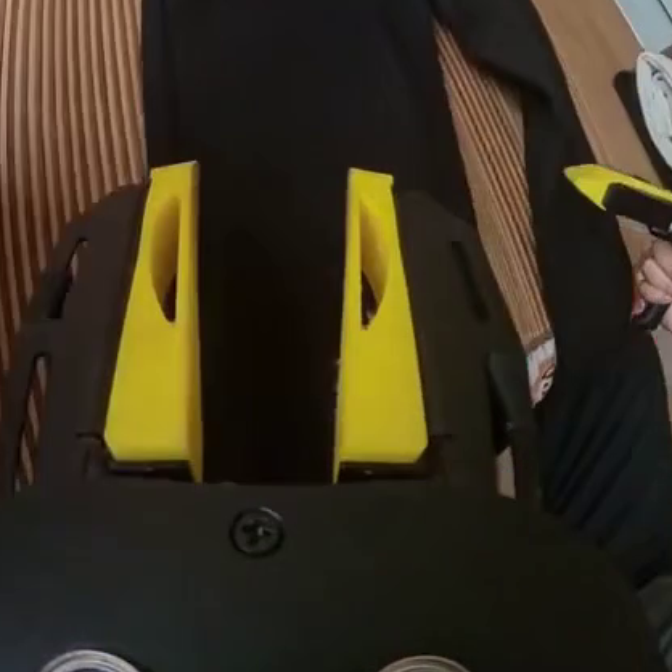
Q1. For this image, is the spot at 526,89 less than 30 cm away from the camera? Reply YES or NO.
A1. NO

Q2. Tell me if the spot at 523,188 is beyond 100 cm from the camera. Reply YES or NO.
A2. NO

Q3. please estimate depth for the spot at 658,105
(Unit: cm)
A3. I'd say 76.9 cm.

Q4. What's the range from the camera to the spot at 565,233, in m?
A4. I'd say 0.486 m.

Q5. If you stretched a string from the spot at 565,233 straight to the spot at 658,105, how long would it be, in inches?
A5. It comes to 24.9 in.

